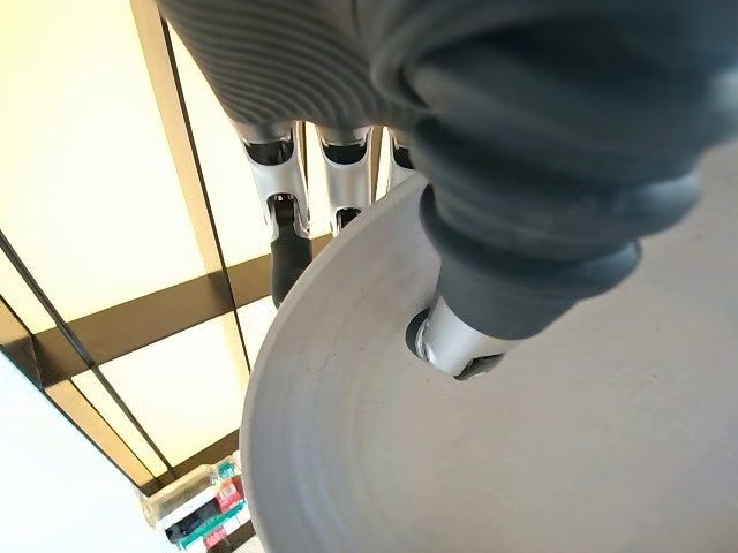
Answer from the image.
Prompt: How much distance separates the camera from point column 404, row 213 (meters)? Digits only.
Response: 0.093

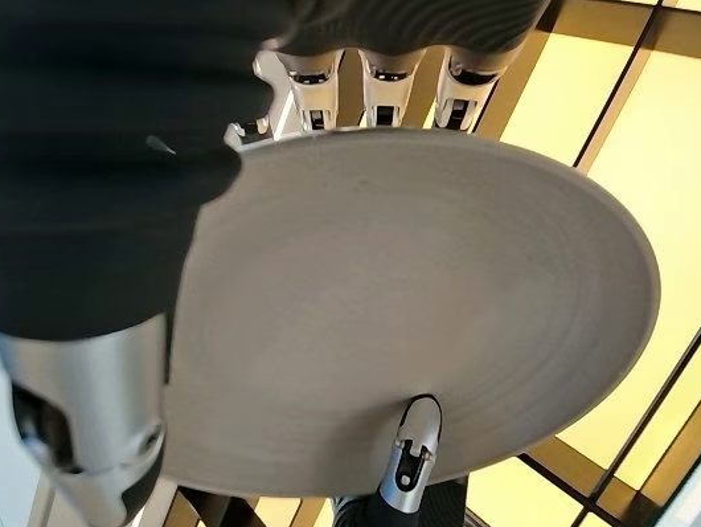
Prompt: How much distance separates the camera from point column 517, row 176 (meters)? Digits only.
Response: 0.128

